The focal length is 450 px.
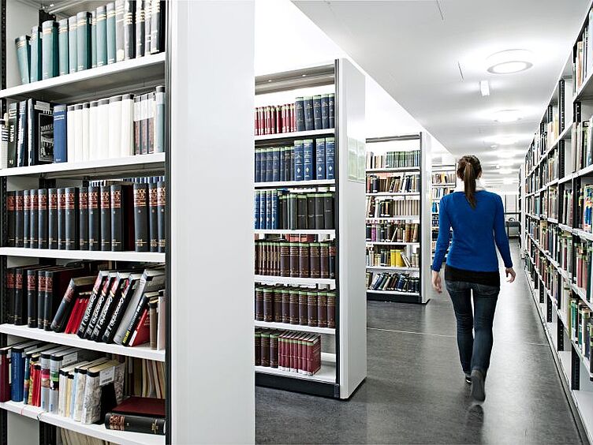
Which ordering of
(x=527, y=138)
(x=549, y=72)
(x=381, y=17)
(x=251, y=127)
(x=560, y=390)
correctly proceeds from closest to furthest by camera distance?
(x=251, y=127) < (x=560, y=390) < (x=381, y=17) < (x=549, y=72) < (x=527, y=138)

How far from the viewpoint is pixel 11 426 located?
213 centimetres

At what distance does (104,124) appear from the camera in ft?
6.07

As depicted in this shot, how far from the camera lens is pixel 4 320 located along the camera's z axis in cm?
213

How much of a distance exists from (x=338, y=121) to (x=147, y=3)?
174cm

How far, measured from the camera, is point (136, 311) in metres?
1.74

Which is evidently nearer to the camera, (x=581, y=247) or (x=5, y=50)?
(x=5, y=50)

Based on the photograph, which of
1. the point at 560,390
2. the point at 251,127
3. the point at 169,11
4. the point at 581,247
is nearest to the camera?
the point at 169,11

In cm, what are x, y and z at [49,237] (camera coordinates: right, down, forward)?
(-112, 7, 201)

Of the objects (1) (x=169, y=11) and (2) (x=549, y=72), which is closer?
(1) (x=169, y=11)

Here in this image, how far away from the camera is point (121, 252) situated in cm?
175

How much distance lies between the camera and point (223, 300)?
1.77 m

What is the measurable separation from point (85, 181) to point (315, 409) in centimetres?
206

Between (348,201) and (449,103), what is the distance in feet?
16.0

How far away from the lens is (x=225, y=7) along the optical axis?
1789mm

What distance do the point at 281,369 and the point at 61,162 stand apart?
7.27 ft

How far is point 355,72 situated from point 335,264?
57.0 inches

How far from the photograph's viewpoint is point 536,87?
6305mm

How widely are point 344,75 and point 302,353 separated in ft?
6.73

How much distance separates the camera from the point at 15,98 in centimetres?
217

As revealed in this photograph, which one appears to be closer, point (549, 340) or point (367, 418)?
point (367, 418)

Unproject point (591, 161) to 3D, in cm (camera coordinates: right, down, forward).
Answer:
(168, -35, 255)

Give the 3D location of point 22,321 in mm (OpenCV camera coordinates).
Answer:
(-1295, 468, 2103)
